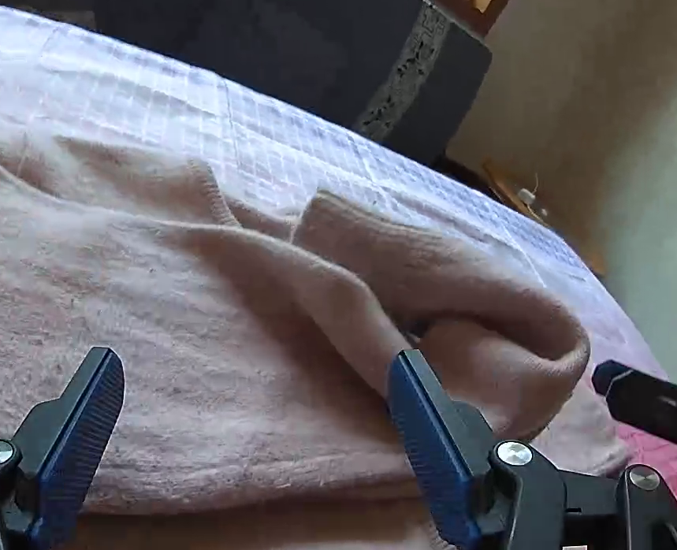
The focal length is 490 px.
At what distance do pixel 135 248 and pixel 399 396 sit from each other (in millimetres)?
112

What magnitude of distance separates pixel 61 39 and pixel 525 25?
159.9 cm

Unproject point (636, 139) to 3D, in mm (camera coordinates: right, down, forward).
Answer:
(1144, -460, 1524)

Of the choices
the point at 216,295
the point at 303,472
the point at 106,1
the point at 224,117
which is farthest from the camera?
the point at 106,1

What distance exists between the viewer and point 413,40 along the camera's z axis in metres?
1.202

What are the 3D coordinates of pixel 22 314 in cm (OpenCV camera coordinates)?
(-9.3, 1.4, 12.3)

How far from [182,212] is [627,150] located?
5.986ft

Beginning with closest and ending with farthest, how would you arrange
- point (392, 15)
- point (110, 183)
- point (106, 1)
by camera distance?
1. point (110, 183)
2. point (106, 1)
3. point (392, 15)

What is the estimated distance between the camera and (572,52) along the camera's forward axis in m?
1.560

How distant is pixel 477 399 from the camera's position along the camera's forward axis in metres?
0.196

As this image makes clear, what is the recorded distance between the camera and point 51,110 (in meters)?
0.229

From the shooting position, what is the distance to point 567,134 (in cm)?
175.8

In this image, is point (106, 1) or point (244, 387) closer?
point (244, 387)

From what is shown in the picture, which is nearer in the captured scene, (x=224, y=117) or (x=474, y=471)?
(x=474, y=471)

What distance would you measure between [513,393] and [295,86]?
1.032 metres

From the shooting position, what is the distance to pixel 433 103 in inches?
52.65

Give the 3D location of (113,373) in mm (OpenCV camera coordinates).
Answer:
(-52, 24, 105)

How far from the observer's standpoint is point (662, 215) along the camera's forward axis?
142.2 centimetres

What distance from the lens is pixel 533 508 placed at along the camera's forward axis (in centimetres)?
6.9

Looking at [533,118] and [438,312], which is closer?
[438,312]

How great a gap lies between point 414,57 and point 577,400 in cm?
112.5

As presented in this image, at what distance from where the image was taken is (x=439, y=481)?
8.8 cm

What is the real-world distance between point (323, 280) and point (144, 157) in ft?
0.389
